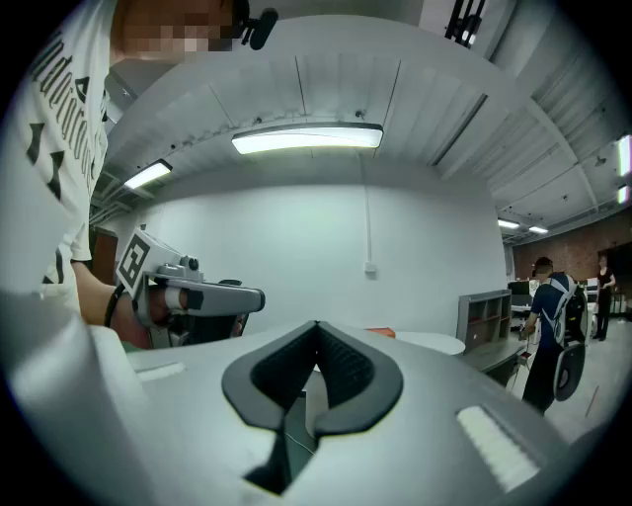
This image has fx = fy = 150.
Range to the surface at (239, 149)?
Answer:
roughly 105.1 centimetres
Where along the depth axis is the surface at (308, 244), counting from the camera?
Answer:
roughly 139.8 centimetres
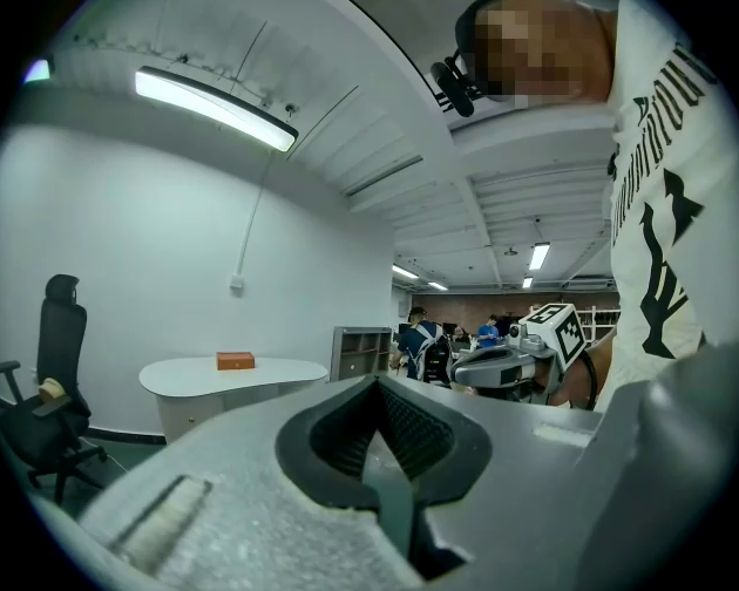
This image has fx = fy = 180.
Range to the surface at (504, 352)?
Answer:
roughly 22.8 centimetres
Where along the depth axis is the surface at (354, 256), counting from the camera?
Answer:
roughly 210.8 centimetres
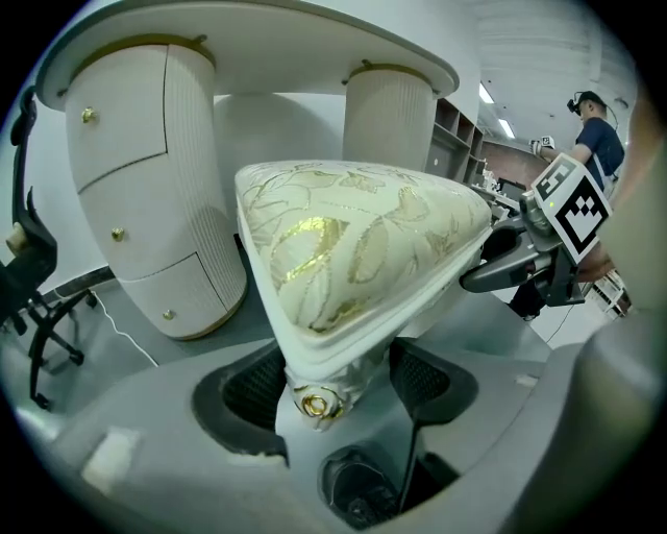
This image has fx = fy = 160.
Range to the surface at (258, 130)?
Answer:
roughly 52.6 centimetres
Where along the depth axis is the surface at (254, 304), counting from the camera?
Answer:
roughly 52.1 centimetres
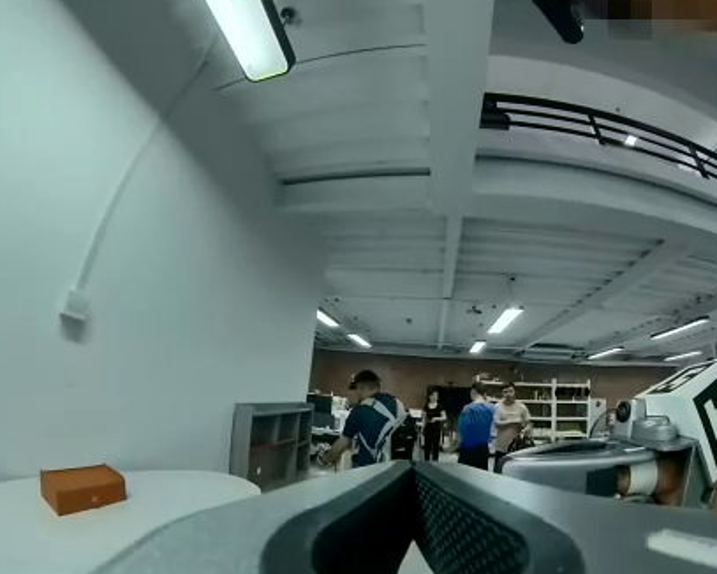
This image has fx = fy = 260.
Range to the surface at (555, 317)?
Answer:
roughly 351.5 centimetres
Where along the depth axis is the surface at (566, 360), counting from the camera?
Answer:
roughly 413.9 centimetres
